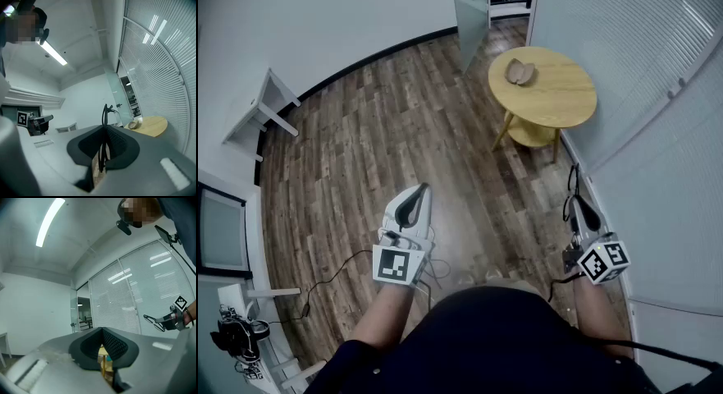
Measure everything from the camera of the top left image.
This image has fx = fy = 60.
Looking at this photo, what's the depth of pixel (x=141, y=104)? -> 1.17 metres
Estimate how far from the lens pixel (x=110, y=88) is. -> 2.46 metres
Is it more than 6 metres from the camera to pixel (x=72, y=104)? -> nope
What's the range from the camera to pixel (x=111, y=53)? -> 1.81 metres
